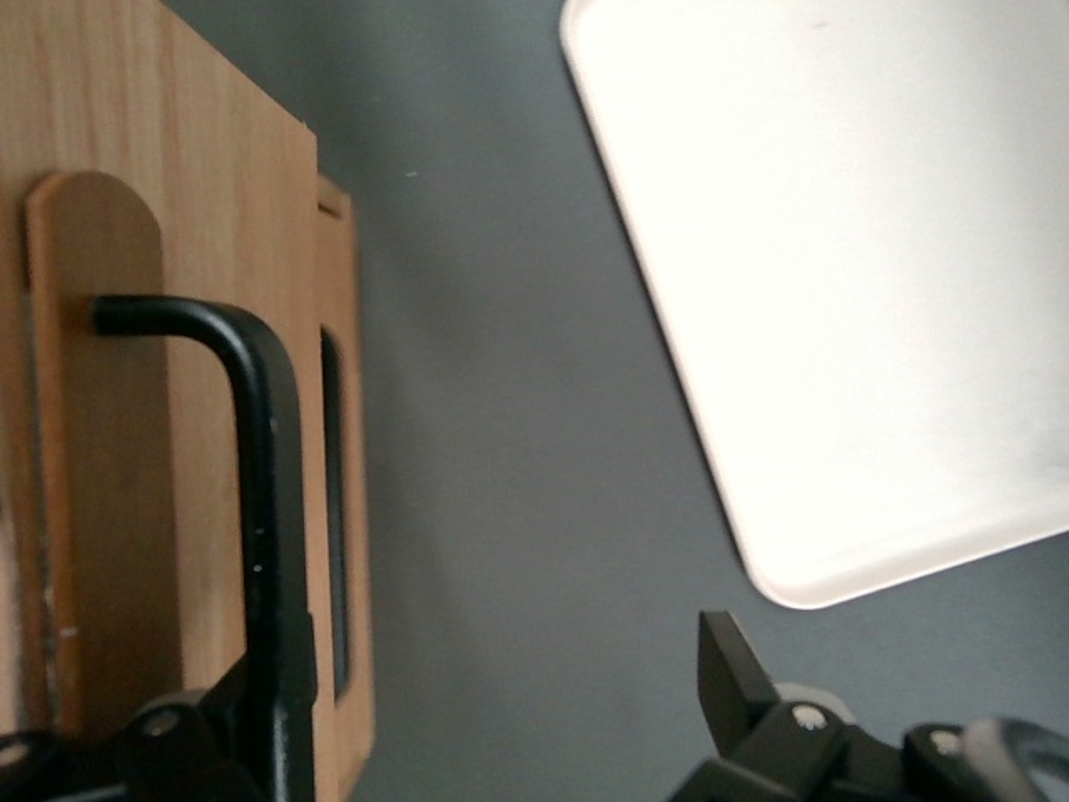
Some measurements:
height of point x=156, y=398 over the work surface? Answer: 248 mm
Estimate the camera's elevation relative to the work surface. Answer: 375 mm
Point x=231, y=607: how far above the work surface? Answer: 230 mm
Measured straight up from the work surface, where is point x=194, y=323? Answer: 266 mm
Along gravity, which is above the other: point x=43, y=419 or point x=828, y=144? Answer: point x=43, y=419
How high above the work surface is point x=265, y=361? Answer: 264 mm
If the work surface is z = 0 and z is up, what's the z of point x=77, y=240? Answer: 266 mm
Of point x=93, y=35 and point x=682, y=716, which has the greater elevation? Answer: point x=93, y=35
